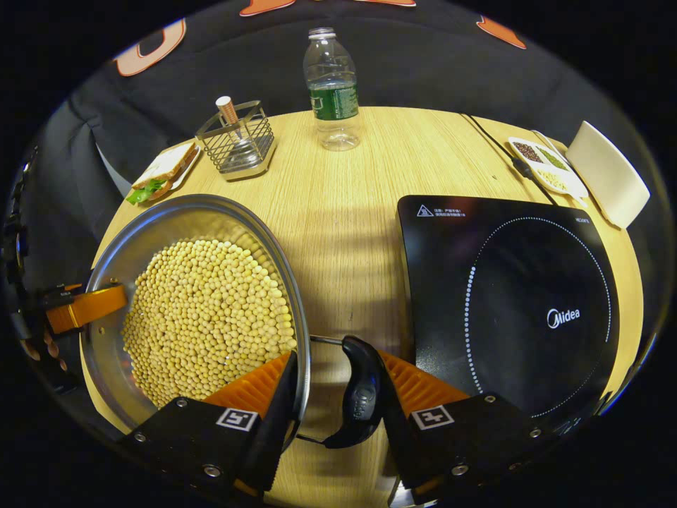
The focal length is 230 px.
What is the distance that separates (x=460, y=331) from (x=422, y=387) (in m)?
0.052

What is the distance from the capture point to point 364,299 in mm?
177

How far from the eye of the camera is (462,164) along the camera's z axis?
25.7 cm

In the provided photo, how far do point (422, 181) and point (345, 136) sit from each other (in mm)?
124

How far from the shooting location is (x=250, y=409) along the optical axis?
69mm

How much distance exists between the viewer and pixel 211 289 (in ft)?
0.586

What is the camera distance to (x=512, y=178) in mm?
239

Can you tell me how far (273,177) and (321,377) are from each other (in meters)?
0.263

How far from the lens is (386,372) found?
10.6cm

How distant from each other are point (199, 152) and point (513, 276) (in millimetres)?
517

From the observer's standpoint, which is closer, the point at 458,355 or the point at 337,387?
the point at 458,355

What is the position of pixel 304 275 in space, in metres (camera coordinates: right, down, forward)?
(-0.030, 0.021, 0.193)

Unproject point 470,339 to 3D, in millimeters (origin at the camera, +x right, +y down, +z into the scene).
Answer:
(84, 61, 115)

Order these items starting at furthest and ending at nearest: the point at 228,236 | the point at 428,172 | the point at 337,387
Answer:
1. the point at 428,172
2. the point at 228,236
3. the point at 337,387

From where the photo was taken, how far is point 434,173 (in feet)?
0.818

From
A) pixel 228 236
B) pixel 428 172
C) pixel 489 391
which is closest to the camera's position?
pixel 489 391

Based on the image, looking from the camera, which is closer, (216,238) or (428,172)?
(216,238)

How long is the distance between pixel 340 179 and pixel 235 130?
145mm

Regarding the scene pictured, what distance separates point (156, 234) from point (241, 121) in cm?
16.6

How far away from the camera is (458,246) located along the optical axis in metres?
0.147

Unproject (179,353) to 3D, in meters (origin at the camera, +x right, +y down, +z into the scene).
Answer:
(-0.145, 0.103, 0.150)

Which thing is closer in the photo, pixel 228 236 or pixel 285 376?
pixel 285 376

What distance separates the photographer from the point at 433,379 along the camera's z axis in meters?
0.094
